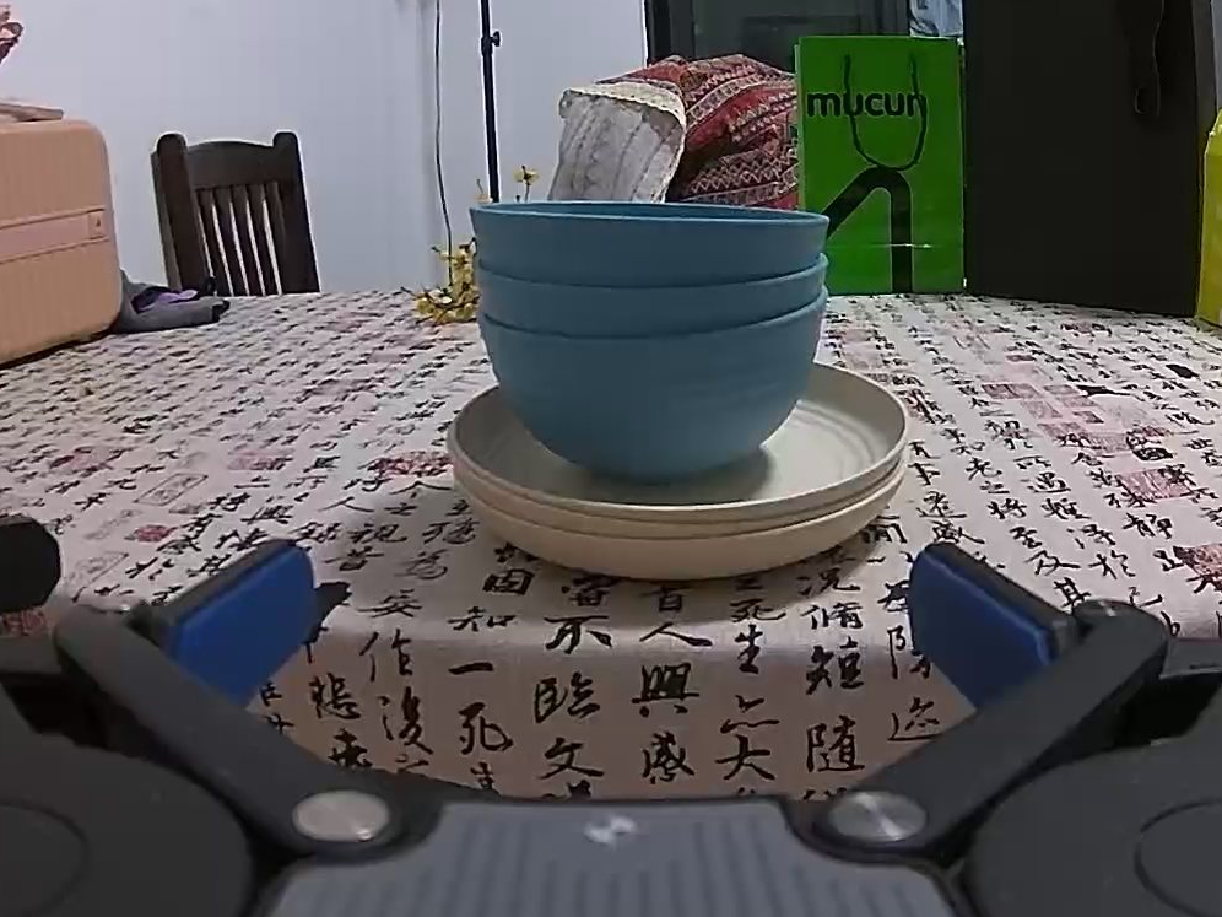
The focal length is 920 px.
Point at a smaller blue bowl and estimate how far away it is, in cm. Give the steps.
Position in the image: (525, 303)
Endpoints: (480, 302), (820, 293)
Size in the image = √((820 − 480)² + (302 − 293)²) = 340 px
Actual size ≈ 13.5 cm
Distance = focal length × actual size / size in the image = 920 × 13.5 / 340 = 36.5 cm
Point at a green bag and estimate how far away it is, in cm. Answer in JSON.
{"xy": [872, 98], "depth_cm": 91.2}
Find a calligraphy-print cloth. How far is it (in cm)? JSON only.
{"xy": [1085, 453], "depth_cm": 44.0}
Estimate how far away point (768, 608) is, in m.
0.314
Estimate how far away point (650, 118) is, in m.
1.479
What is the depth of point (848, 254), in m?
0.951
